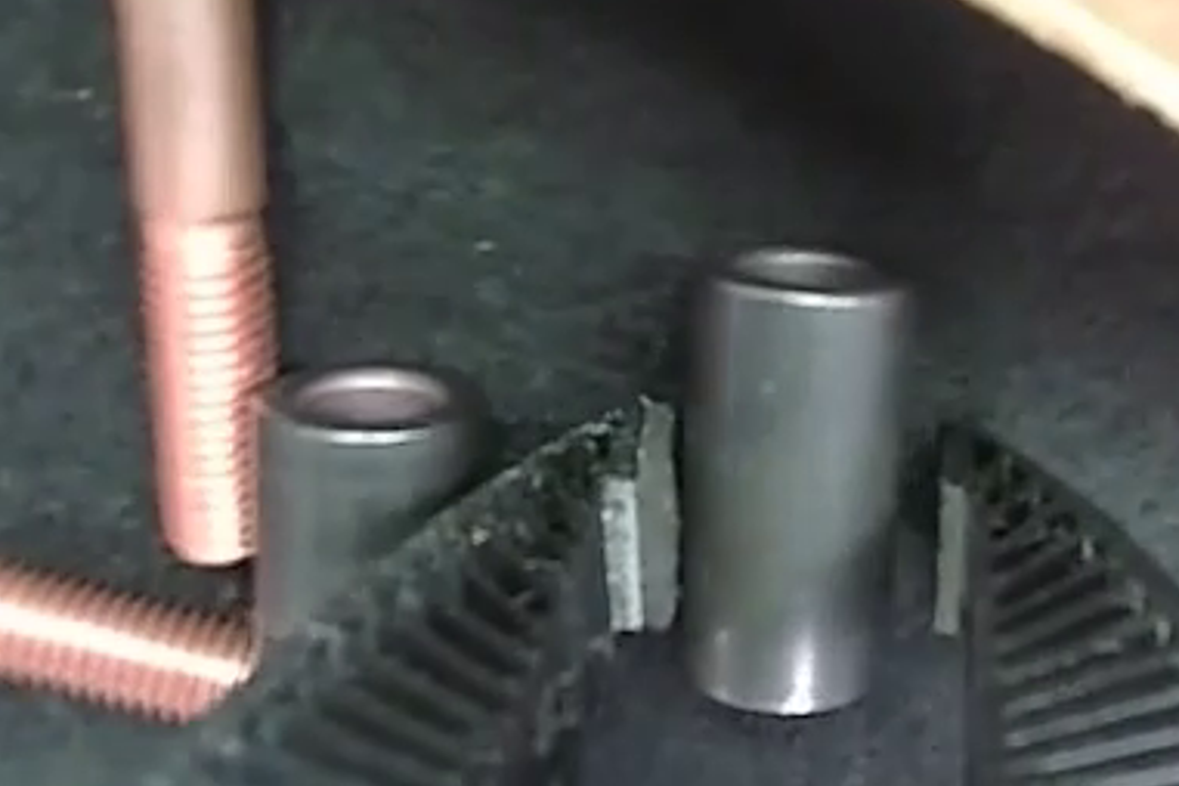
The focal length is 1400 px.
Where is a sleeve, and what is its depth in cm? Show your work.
Pixel: (793, 481)
Endpoints: (770, 712), (806, 252)
Apparent size = sqrt((806 - 770)**2 + (712 - 252)**2) = 461 px
Actual size ~ 3.8 cm
Depth = focal length * actual size / apparent size = 1400 * 3.8 / 461 = 11.5 cm
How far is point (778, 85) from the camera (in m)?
0.12
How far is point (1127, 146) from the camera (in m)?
0.12
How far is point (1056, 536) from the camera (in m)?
0.11
